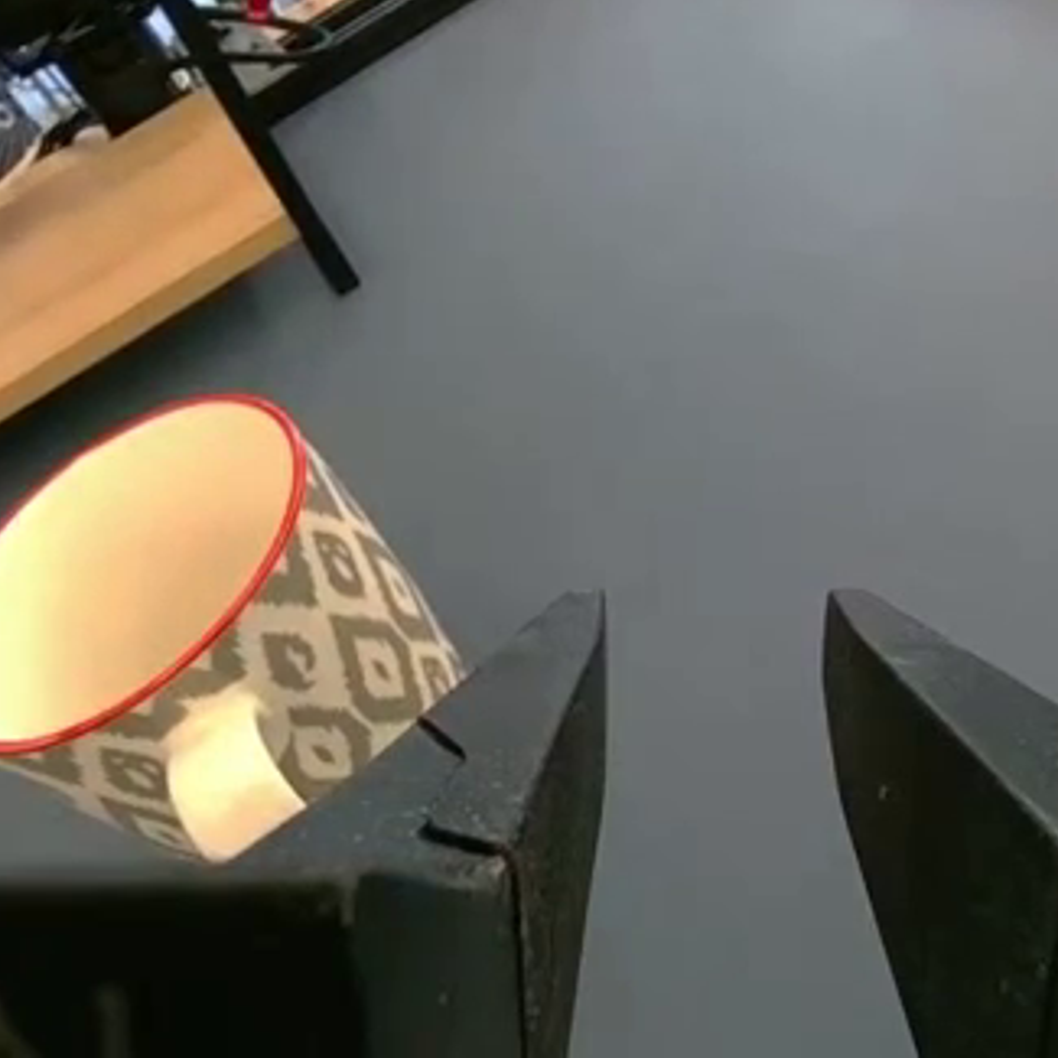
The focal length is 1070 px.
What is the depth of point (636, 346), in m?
0.36
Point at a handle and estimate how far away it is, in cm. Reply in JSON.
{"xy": [236, 799], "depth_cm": 17.6}
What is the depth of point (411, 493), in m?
0.35
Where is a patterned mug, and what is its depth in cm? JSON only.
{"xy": [170, 542], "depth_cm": 22.3}
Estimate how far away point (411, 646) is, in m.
0.22
